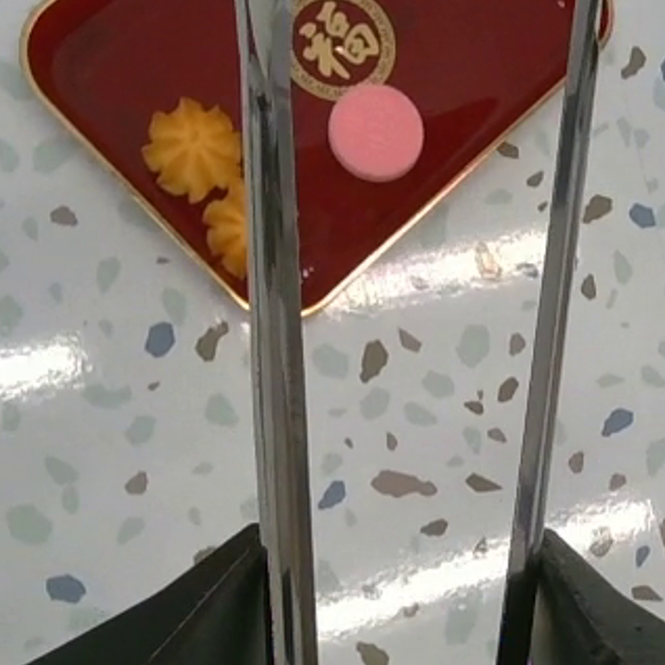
### Which side of the orange cookies is the inner side, facing the pink cookie, in the image, left or right?
right

### Which side of the image centre is crowded by the orange cookies, right or left?
left

